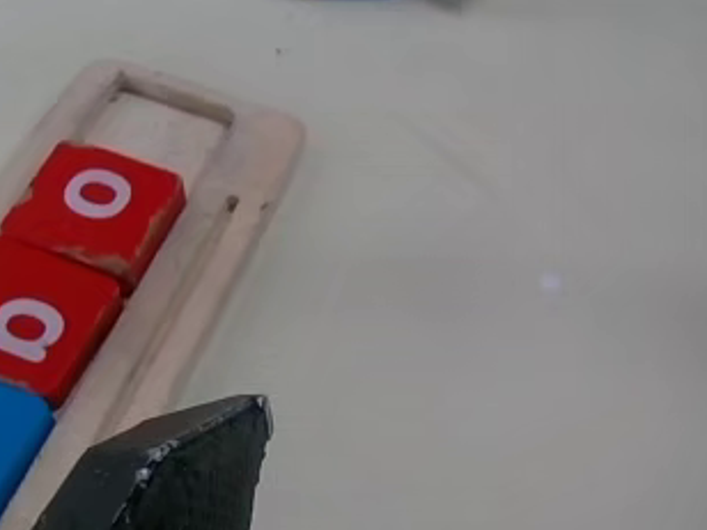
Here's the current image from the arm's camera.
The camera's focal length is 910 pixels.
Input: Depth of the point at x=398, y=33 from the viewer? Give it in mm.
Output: About 275 mm from the camera.
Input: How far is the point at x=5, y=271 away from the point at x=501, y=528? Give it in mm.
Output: roughly 122 mm
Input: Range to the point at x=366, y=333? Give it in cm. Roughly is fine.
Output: About 22 cm from the camera.
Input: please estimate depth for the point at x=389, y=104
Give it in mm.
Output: That's 258 mm.
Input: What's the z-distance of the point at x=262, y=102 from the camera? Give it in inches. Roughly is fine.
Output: Estimated at 10 in.
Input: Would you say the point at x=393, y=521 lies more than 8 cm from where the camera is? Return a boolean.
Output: true
